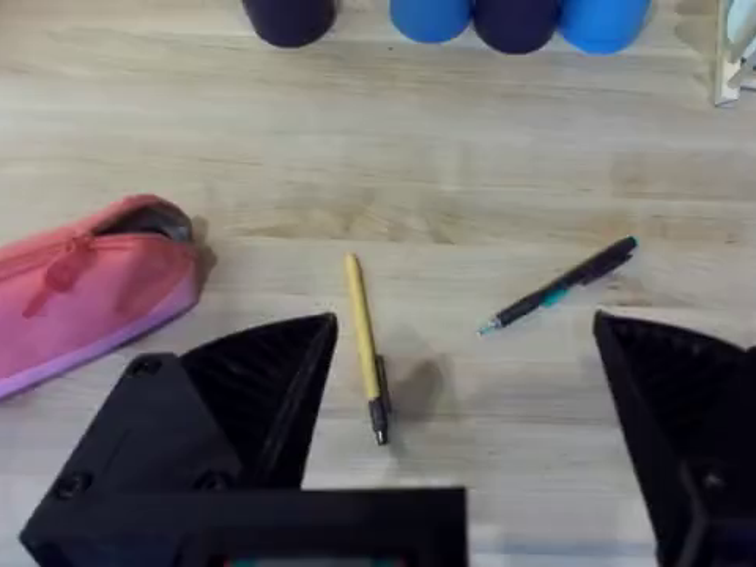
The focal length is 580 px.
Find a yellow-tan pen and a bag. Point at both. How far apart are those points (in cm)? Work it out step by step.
Yellow-tan pen: pixel (364, 337), depth ~ 43.1 cm
Bag: pixel (57, 300), depth ~ 36.1 cm
Offset across the image ~ 18.5 cm
Depth offset = 43.1 - 36.1 = 7.0 cm
Straight-line distance = sqrt(offset across the image**2 + depth offset**2) = sqrt(18.5**2 + 7.0**2) = 19.8 cm
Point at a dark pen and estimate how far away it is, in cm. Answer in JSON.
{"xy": [556, 287], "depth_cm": 44.5}
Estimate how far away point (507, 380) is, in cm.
43.4
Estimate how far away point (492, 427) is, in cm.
42.5
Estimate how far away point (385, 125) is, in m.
0.48
